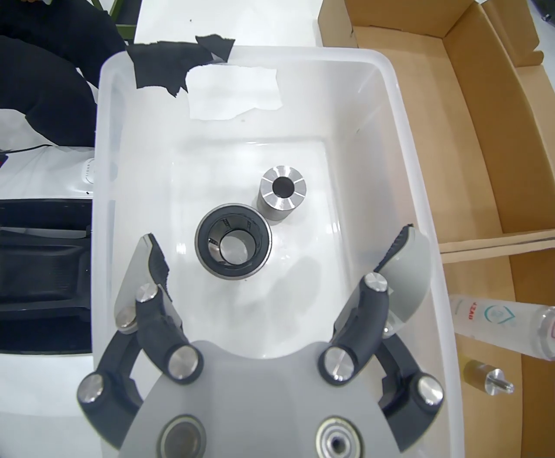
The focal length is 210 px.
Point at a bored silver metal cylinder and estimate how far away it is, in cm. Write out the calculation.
Pixel: (282, 191)
Edges: (259, 189), (304, 197)
Apparent size = sqrt((304 - 259)**2 + (197 - 189)**2) = 46 px
True size ~ 3.7 cm
Distance from the camera = focal length * true size / apparent size = 210 * 3.7 / 46 = 16.9 cm
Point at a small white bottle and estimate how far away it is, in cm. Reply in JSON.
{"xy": [486, 320], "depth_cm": 15.9}
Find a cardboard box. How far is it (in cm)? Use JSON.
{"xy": [478, 96], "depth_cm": 24.6}
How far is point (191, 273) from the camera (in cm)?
19.7
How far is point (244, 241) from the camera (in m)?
0.21
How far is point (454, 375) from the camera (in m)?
0.11
